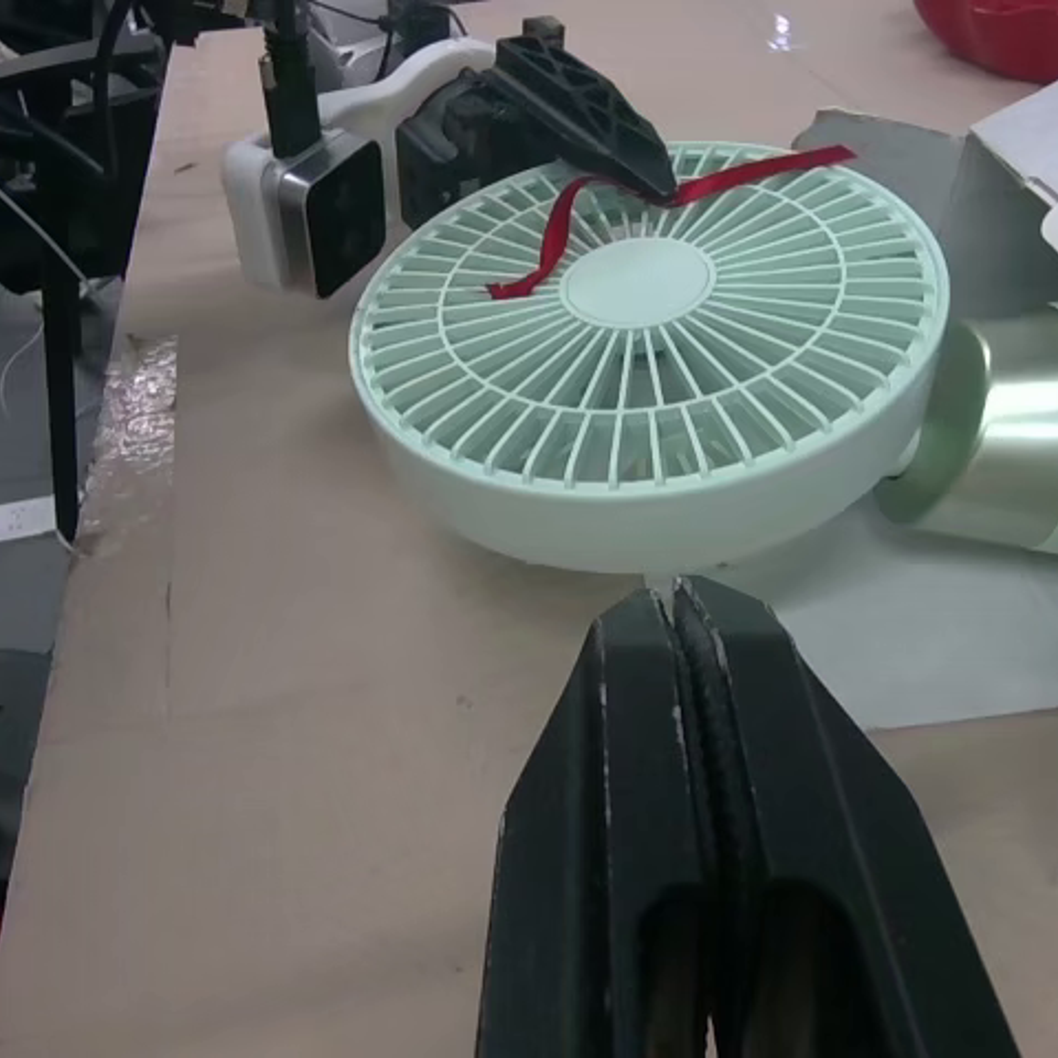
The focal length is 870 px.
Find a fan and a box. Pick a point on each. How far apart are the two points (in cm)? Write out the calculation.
Fan: at (713, 375), depth ≈ 18.4 cm
Box: at (929, 629), depth ≈ 22.5 cm
Difference in the image plane ≈ 8.5 cm
Depth difference = 22.5 − 18.4 = 4.1 cm
Straight-line distance = √(difference in the image plane² + depth difference²) = √(8.5² + 4.1²) = 9.4 cm
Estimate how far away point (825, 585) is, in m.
0.234
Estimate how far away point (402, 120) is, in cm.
27.9
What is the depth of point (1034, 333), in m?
0.203
